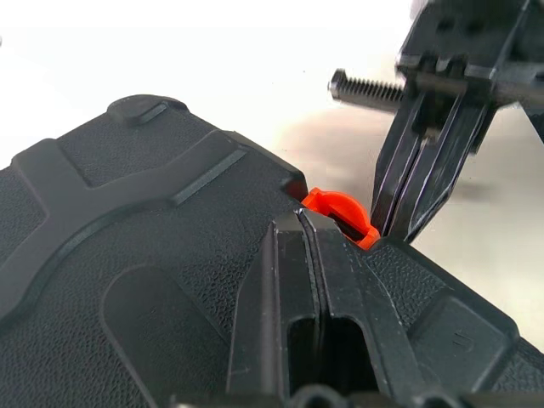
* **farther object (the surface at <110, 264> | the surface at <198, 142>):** surface at <198, 142>
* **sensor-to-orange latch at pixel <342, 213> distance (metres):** 0.126
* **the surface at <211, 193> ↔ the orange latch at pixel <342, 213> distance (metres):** 0.051
